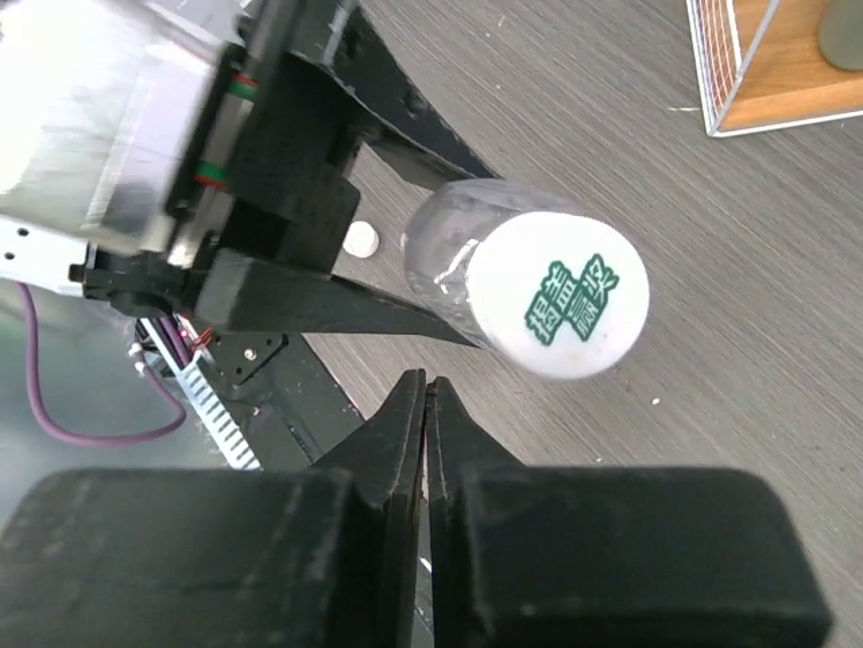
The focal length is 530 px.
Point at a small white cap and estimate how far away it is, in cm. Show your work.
Position in the image: (360, 243)
Edges: (356, 255), (369, 224)
Size in the image = √((369 - 356)² + (255 - 224)²) = 34 px
Physical size ≈ 3.0 cm
Depth = focal length · physical size / size in the image = 530 · 3.0 / 34 = 46.8 cm
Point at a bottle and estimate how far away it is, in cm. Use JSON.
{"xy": [537, 282], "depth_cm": 9.1}
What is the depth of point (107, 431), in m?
0.53
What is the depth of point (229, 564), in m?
0.03
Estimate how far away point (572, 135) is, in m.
0.45
